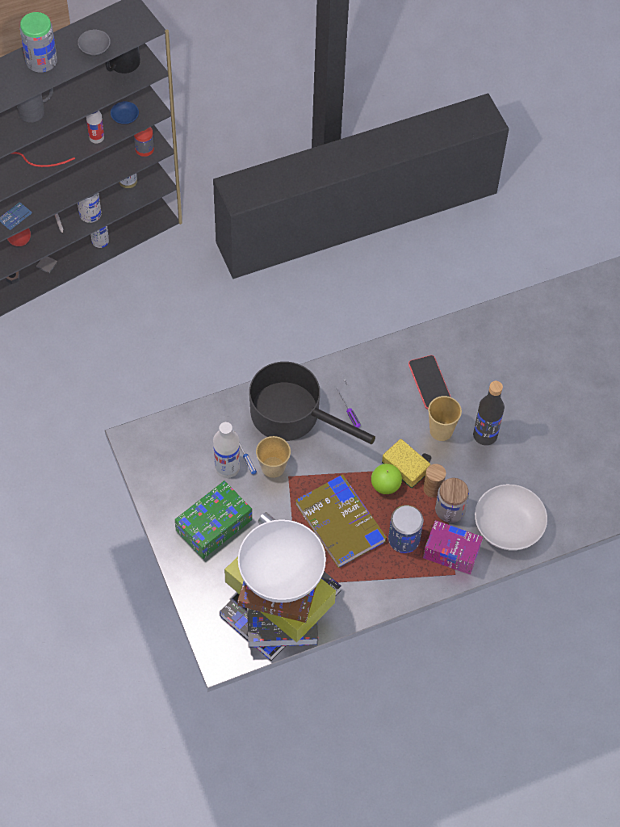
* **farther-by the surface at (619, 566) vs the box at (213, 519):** 2.9 ft
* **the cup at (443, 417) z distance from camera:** 14.1 ft
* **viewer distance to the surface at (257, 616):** 13.0 ft
